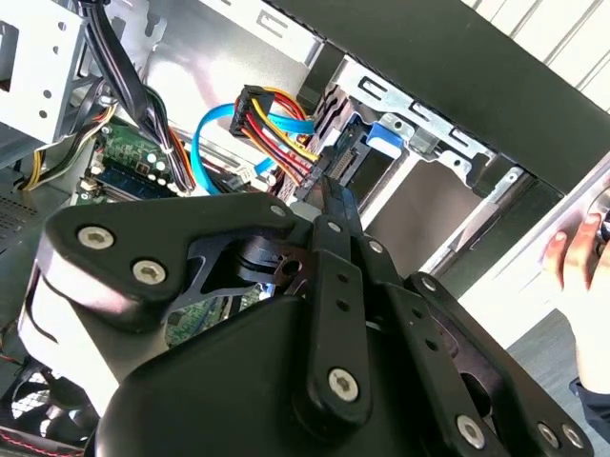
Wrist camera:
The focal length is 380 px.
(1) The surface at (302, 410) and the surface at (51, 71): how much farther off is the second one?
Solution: About 0.097 metres.
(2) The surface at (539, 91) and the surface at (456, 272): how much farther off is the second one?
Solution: About 0.044 metres.
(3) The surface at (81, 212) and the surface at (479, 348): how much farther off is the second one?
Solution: About 0.024 metres.
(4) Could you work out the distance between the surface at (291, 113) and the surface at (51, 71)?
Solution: About 0.115 metres.
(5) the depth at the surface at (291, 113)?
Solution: About 0.215 metres.
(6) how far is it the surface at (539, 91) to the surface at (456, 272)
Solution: About 0.092 metres.
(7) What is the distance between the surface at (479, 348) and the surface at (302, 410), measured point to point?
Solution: About 0.060 metres.
